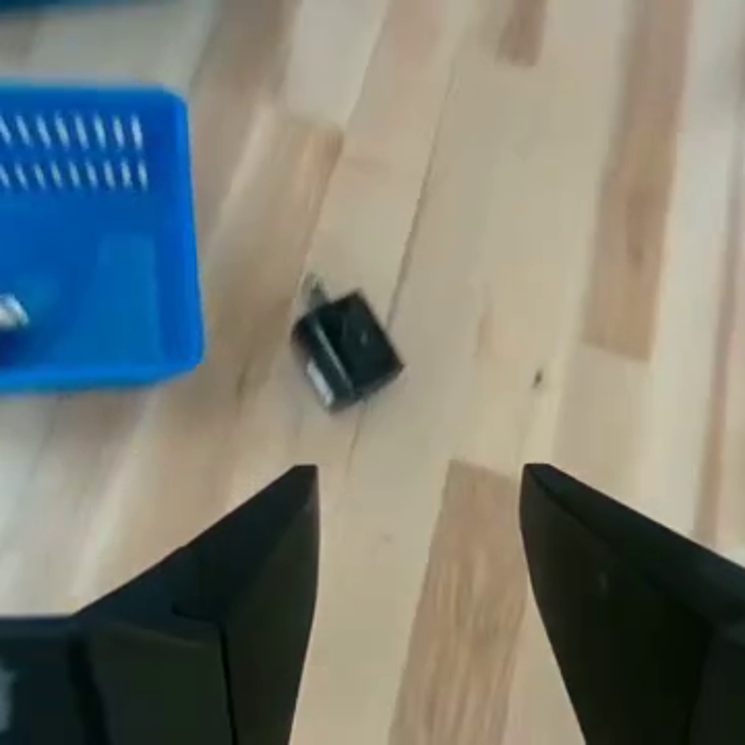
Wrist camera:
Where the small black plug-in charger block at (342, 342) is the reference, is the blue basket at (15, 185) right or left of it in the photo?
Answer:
left
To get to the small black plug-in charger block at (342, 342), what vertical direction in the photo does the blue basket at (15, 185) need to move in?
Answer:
down
